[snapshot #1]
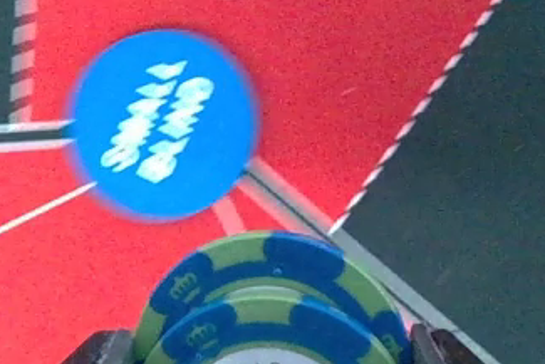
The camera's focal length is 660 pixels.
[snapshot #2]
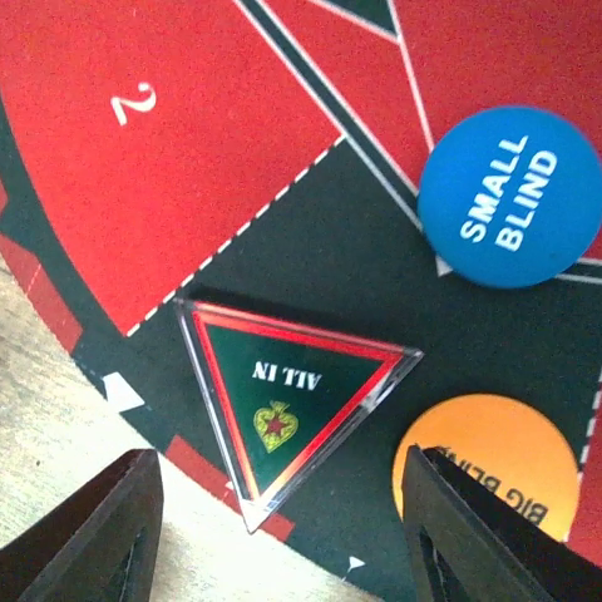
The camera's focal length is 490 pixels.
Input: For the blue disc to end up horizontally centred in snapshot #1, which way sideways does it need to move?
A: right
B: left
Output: A
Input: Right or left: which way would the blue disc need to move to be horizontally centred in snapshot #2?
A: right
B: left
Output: B
